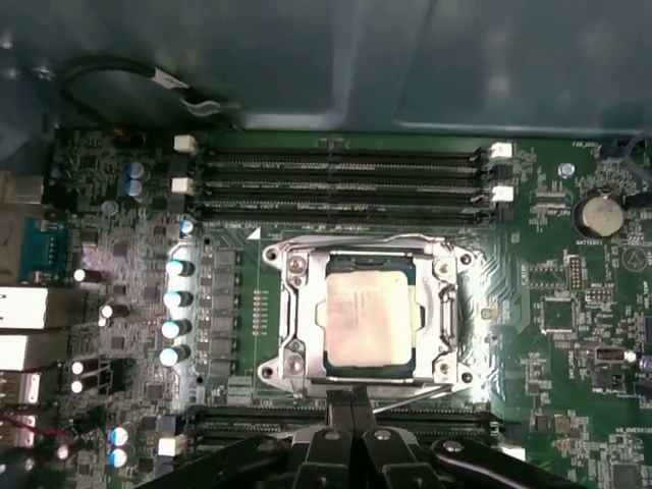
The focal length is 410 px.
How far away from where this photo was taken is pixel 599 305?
19.5cm

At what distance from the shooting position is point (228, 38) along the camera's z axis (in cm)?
13.9

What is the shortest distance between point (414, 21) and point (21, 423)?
0.713 feet

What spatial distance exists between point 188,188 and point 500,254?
15.1 centimetres

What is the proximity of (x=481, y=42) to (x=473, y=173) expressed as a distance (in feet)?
0.242

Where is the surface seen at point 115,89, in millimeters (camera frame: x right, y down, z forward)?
(-87, -67, 167)

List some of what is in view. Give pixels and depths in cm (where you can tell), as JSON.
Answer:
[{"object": "thin wire lever", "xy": [415, 397]}, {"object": "cpu cover", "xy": [444, 307], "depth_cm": 18.9}]

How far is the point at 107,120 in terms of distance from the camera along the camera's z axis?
0.180 meters

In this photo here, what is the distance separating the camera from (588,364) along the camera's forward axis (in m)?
0.191

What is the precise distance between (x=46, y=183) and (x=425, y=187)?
17.4cm

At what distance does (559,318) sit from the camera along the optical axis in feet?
0.637

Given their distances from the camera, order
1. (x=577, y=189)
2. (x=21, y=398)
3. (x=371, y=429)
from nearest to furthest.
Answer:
(x=371, y=429) < (x=21, y=398) < (x=577, y=189)

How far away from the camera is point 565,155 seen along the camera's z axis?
0.203 meters

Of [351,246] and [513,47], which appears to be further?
[351,246]

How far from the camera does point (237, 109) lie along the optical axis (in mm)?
194

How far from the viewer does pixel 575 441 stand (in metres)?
0.188

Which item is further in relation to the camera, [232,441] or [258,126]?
[258,126]

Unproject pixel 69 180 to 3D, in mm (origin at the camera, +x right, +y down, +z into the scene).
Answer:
(-127, -34, 201)
